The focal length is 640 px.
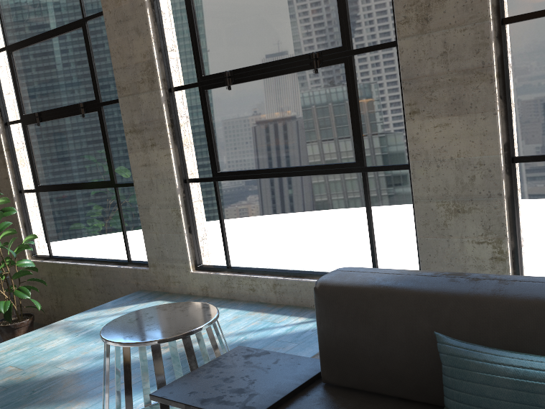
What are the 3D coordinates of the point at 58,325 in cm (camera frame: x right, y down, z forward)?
(-143, 81, 422)

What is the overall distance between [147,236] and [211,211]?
2.17ft

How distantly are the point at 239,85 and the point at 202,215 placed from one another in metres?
0.96

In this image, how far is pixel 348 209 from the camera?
3632 millimetres

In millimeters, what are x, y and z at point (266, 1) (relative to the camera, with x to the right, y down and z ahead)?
(-34, -1162, 3709)

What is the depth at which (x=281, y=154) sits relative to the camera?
3863 mm

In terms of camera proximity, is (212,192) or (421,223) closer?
(421,223)

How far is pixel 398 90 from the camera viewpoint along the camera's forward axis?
3302mm

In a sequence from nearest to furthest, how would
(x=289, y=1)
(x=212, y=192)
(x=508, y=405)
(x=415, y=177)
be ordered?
(x=508, y=405)
(x=415, y=177)
(x=289, y=1)
(x=212, y=192)

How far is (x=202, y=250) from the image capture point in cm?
448

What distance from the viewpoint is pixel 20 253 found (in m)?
5.97

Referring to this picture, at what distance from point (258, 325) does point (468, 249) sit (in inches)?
49.4

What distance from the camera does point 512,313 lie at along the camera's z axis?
1489mm

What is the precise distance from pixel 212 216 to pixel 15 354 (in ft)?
4.95

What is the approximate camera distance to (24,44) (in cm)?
533

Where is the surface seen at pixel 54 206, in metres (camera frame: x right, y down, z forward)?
(-1.91, 0.02, 5.56)

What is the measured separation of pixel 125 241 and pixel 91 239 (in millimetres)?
464

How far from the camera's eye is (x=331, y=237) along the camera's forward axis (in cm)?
375

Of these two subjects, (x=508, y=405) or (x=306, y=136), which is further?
(x=306, y=136)

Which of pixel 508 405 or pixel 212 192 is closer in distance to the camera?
pixel 508 405

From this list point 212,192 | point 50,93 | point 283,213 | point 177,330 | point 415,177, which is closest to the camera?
point 177,330

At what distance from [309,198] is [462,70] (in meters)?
1.19

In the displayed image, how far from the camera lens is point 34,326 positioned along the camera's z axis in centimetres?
592
